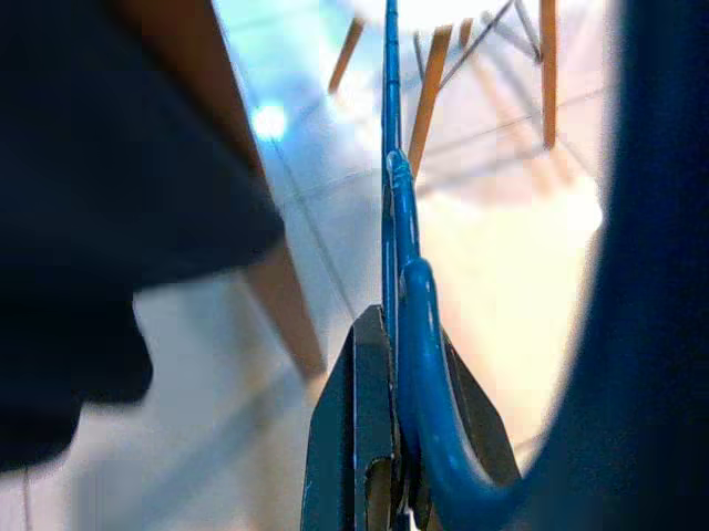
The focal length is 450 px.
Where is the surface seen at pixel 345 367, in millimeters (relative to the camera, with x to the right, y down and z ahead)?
(-2, 20, 82)

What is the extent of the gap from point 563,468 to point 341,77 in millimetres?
1036

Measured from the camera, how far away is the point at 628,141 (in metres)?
0.075

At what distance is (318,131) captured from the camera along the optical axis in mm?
953

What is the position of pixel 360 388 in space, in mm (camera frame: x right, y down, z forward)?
(1, 22, 76)

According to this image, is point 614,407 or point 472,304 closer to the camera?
point 614,407

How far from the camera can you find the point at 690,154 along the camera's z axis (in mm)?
88

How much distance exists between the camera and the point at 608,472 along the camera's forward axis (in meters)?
0.064

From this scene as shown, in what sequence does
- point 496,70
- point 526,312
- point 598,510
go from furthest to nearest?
1. point 496,70
2. point 526,312
3. point 598,510

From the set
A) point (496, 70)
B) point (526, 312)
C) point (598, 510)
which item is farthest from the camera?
point (496, 70)

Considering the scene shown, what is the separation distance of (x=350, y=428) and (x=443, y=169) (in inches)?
34.63

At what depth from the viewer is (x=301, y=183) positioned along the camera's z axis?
89.1cm

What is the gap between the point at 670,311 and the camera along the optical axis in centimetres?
6.1

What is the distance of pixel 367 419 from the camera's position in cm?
7.0

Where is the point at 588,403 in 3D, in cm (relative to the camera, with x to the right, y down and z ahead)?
(3.6, 2.2, 6.8)

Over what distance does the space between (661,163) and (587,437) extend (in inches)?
1.70

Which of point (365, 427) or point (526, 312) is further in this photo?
point (526, 312)

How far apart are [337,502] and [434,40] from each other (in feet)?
2.290

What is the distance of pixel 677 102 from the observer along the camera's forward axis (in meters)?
0.067

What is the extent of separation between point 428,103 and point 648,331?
27.67 inches

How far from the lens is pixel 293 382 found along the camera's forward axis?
2.388 feet

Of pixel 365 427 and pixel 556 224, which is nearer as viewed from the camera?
pixel 365 427
